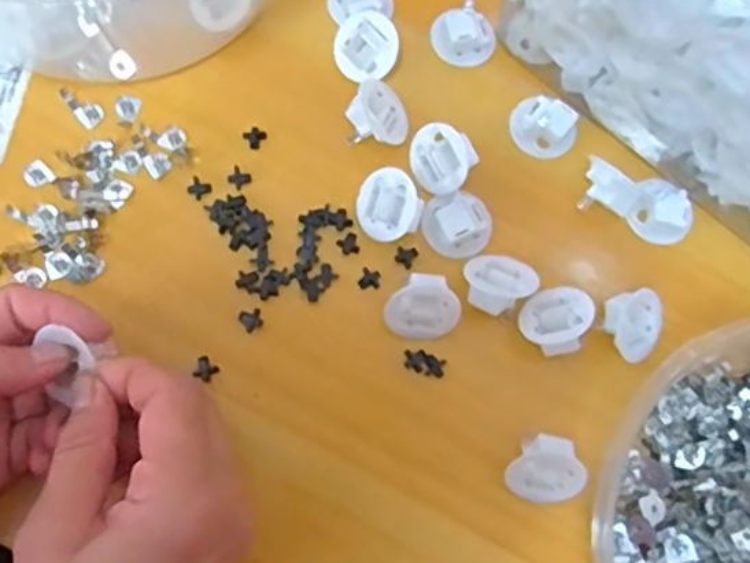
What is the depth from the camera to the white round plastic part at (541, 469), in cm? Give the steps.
Edge pixels: (503, 474), (588, 474)
Physical span across the line of sight: about 3.6 cm
Span in the image = 588 - 503 = 85 px
Focal length: about 790 px
Distance from the camera = focal length * physical span / span in the image = 790 * 3.6 / 85 = 33.5 cm
